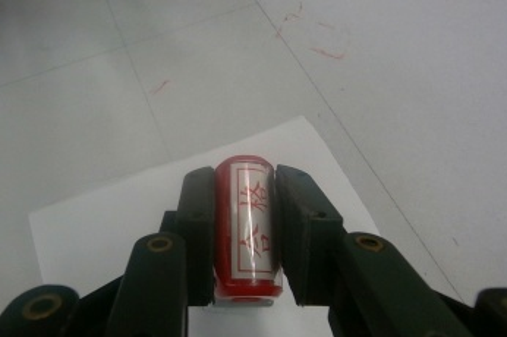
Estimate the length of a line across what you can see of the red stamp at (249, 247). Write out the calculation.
Real size ≈ 3.9 cm
Edges: (249, 156), (249, 298)
Size in the image = 298 - 156 = 142 px
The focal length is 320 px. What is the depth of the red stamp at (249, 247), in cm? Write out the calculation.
Distance = focal length * real size / size in the image = 320 * 3.9 / 142 = 8.8 cm
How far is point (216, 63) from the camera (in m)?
0.190
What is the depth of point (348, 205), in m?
0.152
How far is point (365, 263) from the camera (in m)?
0.063
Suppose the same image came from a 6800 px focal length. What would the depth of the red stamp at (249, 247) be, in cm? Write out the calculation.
Distance = focal length * real size / size in the image = 6800 * 3.9 / 142 = 186.8 cm
